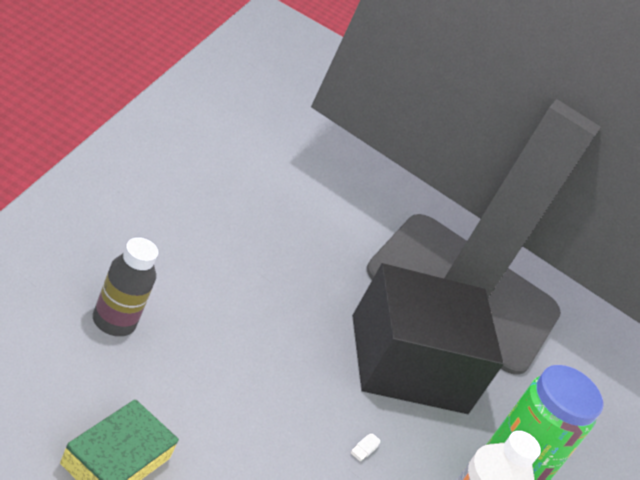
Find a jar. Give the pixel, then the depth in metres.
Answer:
(554, 416), 1.116 metres

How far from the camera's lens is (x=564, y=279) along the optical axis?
1540 mm

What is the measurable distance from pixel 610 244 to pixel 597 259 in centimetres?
2.5

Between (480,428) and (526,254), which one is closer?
(480,428)

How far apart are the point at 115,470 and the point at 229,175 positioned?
49.9 cm

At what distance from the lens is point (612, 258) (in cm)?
132.5

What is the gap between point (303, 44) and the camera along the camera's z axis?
1728 mm

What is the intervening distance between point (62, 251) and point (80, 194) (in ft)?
0.318

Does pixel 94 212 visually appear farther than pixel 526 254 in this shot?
No

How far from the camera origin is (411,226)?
1481 millimetres

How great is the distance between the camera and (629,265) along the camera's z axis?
1319 millimetres

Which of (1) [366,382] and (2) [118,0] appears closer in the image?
(1) [366,382]

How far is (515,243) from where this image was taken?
1341mm

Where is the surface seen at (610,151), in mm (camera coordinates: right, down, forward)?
(307, -93, 1271)

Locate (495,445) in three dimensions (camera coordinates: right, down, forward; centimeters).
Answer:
(16.1, 18.9, 110.6)

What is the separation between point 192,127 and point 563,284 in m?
0.508

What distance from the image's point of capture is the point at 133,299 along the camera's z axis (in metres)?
1.144

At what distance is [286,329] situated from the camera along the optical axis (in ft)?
4.180

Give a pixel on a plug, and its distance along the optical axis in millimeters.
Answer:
[365, 447], 1179 millimeters
